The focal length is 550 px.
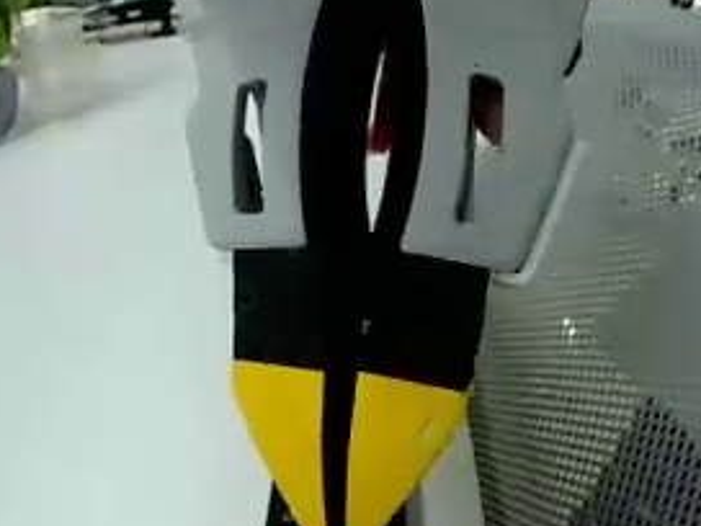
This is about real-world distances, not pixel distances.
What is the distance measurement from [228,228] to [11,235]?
28.5 centimetres

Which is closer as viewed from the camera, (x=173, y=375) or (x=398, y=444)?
(x=398, y=444)

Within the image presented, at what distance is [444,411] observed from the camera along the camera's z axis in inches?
3.92

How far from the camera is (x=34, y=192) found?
0.379 meters

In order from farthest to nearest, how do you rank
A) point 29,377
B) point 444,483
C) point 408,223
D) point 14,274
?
point 14,274, point 29,377, point 444,483, point 408,223

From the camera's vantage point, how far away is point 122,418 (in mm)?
178

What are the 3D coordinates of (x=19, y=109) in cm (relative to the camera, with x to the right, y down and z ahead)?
(-38.5, -20.0, 54.4)

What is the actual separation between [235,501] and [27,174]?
1.319 feet

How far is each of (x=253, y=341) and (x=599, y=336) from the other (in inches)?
4.87

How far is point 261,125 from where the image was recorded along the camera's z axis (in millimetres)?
104

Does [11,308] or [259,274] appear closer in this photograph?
[259,274]

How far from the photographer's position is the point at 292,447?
0.356 ft

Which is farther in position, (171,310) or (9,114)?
(9,114)

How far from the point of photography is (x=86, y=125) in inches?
21.88

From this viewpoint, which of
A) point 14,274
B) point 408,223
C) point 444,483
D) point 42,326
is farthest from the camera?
point 14,274

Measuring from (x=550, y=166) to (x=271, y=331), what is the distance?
0.203 ft

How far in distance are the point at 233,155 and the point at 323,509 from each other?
0.253ft

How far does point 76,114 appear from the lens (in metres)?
0.609

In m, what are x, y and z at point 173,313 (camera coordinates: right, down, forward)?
(-0.079, 0.021, 0.236)

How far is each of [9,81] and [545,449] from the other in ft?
2.115

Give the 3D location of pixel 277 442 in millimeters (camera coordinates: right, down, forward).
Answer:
(-15, 37, 109)

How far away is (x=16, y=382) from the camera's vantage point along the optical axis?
192mm

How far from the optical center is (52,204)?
0.353 meters
